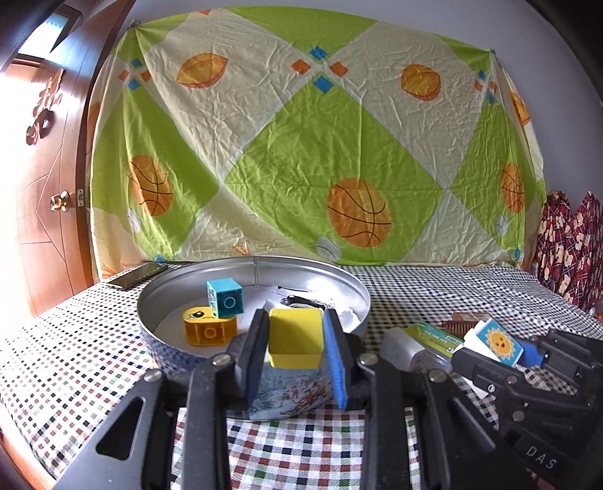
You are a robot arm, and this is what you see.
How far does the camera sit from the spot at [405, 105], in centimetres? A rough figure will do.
42 cm
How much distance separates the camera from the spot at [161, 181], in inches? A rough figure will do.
19 in
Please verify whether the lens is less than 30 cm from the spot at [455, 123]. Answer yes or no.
No
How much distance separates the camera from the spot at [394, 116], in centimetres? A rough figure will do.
43 cm
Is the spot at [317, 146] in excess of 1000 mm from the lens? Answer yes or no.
No
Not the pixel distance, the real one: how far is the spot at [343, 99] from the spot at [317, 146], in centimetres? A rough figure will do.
14 cm
